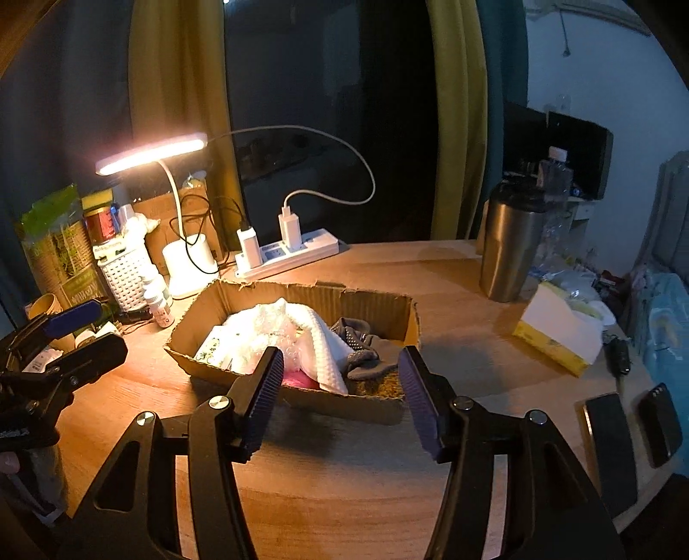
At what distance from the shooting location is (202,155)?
18.17 inches

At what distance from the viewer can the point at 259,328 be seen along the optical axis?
24.9cm

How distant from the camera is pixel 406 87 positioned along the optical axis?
0.720 metres

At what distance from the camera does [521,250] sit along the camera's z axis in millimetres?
293

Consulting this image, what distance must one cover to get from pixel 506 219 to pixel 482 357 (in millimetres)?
175

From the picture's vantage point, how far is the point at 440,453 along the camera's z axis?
0.205ft

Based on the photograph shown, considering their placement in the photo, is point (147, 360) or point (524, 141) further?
point (524, 141)

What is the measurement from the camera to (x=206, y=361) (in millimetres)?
260

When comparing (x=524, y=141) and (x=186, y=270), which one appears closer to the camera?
(x=186, y=270)

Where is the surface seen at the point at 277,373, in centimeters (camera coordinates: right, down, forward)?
(-2.7, 4.0, 10.7)

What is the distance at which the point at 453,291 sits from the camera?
0.385 m

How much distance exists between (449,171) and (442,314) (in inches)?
25.63

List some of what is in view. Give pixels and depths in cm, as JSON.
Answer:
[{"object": "printed pack", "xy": [211, 347], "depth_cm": 27.5}, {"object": "steel tumbler", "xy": [510, 241], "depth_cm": 29.4}, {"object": "power strip", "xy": [289, 254], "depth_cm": 45.9}, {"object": "lit desk lamp", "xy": [151, 153], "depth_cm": 23.3}, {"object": "shallow cardboard box", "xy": [297, 297], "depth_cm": 31.3}, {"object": "white waffle cloth", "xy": [321, 345], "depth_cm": 23.4}]

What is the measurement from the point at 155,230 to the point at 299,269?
30.5 cm

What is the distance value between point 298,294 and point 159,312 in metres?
0.230

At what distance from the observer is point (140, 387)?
0.843ft

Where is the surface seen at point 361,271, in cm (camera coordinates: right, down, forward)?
(3.6, -1.6, 44.9)

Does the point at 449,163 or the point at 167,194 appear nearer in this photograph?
the point at 167,194
